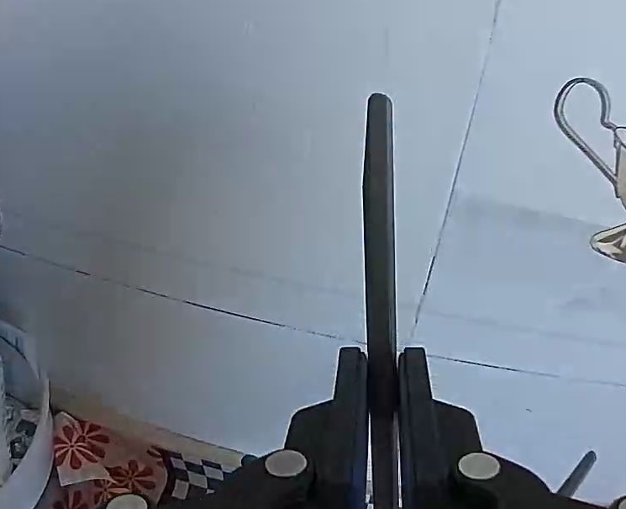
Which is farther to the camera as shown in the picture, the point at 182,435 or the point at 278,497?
the point at 182,435

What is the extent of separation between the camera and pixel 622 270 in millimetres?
219

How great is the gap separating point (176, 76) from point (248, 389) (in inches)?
7.41

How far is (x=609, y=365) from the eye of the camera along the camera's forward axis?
9.80 inches

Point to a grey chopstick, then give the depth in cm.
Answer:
[381,230], 13.4 cm

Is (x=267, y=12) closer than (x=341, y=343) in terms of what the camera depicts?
Yes

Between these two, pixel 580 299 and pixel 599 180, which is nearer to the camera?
pixel 599 180

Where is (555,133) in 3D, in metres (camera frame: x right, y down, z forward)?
(0.100, -0.051, 0.194)

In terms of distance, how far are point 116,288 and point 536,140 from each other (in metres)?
0.241

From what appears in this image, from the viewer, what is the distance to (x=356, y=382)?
0.346 ft

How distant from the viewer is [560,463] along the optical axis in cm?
29.6

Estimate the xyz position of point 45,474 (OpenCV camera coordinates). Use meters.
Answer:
(-0.177, 0.141, 0.282)

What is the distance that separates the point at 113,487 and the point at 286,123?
0.247 metres

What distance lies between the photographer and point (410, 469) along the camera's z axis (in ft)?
0.262

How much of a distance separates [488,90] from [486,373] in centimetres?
15.4

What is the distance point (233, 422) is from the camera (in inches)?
13.13

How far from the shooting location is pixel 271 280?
0.265 meters

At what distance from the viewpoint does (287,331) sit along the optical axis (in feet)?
0.920
